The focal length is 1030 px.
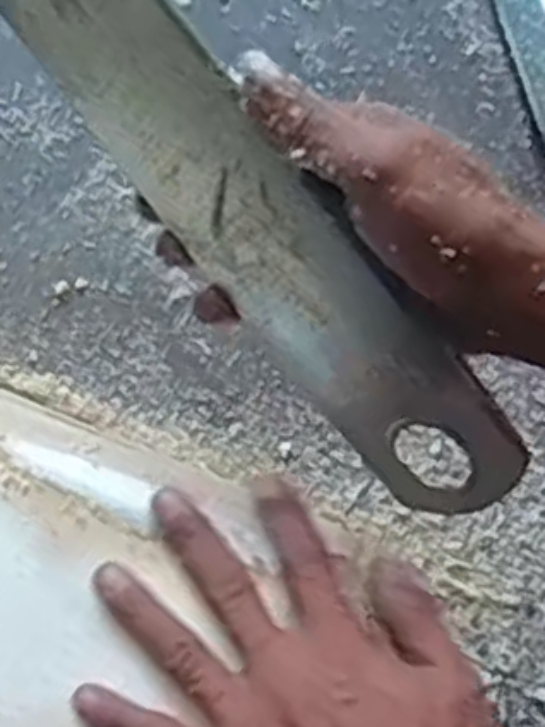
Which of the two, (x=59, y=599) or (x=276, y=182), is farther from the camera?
(x=59, y=599)

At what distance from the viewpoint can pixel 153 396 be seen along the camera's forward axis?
58.7 centimetres

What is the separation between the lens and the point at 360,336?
0.41 metres

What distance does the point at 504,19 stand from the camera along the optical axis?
0.68 metres

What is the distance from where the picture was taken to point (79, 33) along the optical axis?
0.41 metres

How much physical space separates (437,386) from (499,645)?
21.8 centimetres

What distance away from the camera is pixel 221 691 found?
400 millimetres

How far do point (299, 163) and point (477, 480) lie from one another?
14.7 cm

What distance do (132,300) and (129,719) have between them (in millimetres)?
266

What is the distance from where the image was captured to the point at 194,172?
0.41 metres

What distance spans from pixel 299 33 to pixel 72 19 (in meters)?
0.29

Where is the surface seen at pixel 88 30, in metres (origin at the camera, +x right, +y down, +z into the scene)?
(-0.073, -0.132, 0.405)

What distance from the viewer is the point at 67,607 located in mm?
435

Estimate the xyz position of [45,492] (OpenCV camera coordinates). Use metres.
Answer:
(-0.102, 0.058, 0.453)

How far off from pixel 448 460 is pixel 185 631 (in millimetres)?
128

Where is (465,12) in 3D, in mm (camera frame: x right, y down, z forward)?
(122, -224, 679)

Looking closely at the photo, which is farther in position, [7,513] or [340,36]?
[340,36]

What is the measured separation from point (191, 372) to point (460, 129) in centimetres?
23.4

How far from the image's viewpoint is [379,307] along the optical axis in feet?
1.32

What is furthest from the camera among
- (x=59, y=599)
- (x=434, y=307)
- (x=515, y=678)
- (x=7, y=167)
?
(x=7, y=167)

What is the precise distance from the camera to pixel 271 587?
1.401ft

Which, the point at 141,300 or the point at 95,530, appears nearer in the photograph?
the point at 95,530

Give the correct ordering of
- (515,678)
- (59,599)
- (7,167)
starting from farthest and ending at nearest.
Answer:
(7,167)
(515,678)
(59,599)
